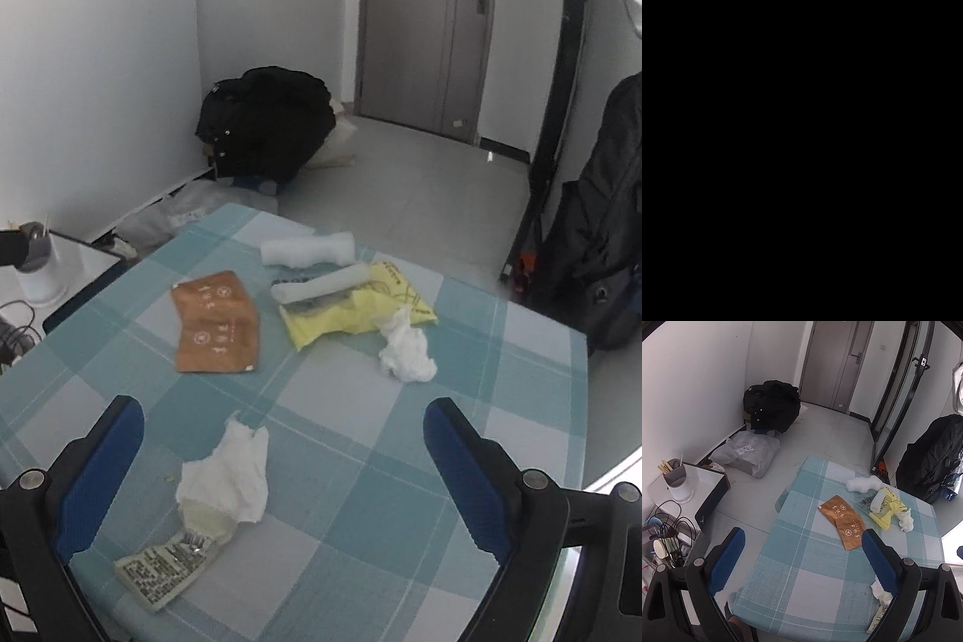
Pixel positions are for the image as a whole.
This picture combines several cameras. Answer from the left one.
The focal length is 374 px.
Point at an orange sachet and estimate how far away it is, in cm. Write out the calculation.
Position in the image: (217, 321)
Endpoints: (179, 326), (259, 319)
Apparent size = √((259 - 179)² + (326 - 319)²) = 80 px
Actual size ≈ 6.6 cm
Distance = focal length × actual size / apparent size = 374 × 6.6 / 80 = 30.9 cm
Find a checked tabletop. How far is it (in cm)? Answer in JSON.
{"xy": [355, 487], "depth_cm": 20.5}
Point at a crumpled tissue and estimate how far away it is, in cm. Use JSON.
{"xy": [229, 472], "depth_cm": 20.0}
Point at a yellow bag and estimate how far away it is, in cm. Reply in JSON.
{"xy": [361, 312], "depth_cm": 29.1}
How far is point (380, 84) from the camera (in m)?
2.13
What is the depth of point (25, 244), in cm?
16.1
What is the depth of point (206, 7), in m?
1.01
